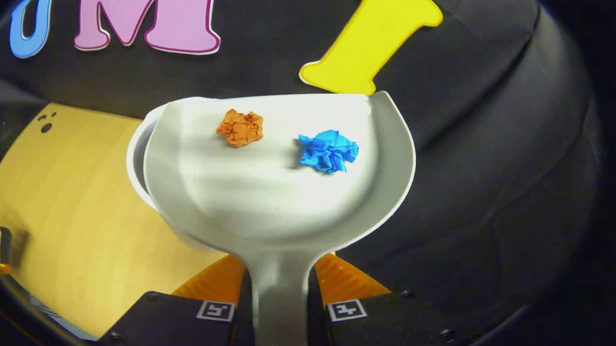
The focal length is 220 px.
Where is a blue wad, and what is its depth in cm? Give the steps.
Pixel: (328, 151)
Endpoints: (299, 150), (357, 153)
Size in pixels = sqrt((357 - 299)**2 + (153 - 150)**2) = 58 px
Physical size ~ 4.4 cm
Distance = focal length * physical size / size in pixels = 220 * 4.4 / 58 = 16.7 cm
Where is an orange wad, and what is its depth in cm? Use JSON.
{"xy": [240, 127], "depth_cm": 17.0}
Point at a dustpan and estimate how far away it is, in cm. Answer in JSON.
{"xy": [277, 196], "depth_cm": 15.2}
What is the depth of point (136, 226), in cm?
29.2
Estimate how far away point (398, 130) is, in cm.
14.5
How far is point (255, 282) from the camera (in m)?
0.089
